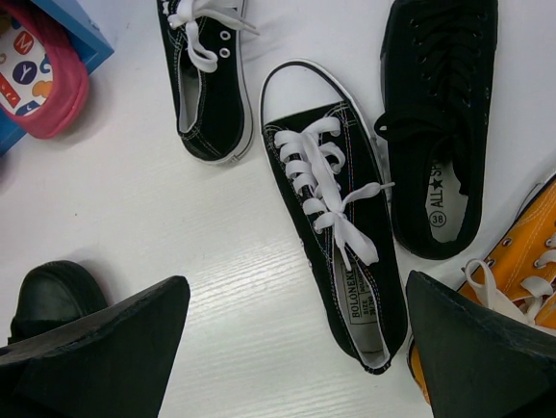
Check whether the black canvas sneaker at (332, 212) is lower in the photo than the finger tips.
No.

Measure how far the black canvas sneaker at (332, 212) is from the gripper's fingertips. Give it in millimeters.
Roughly 107 millimeters.

